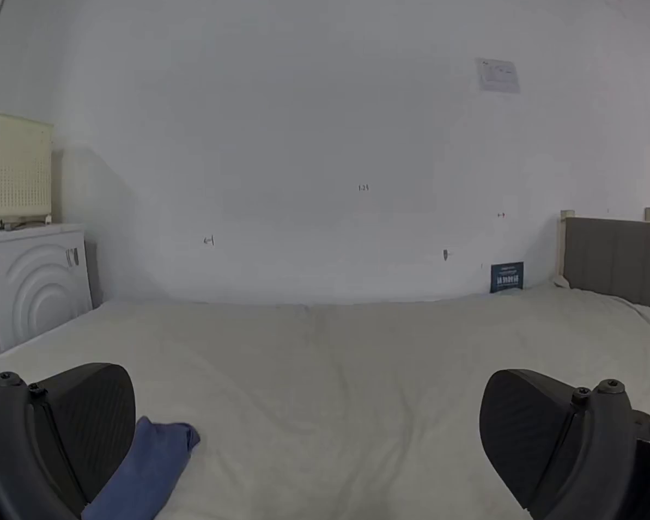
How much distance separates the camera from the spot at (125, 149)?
roughly 117.1 cm

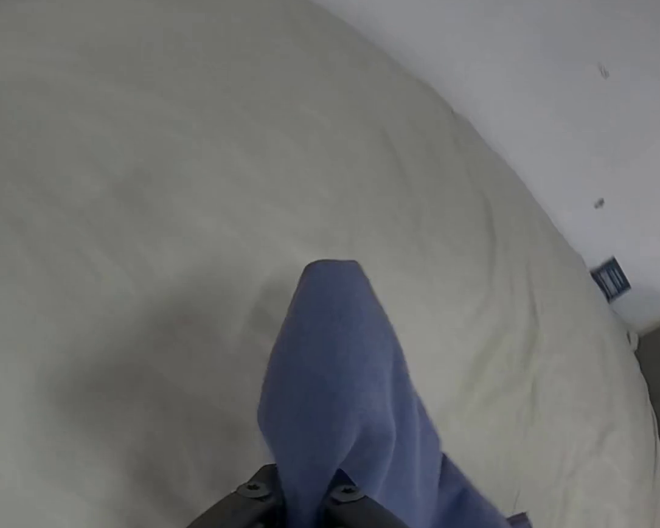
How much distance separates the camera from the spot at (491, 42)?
roughly 83.0 cm

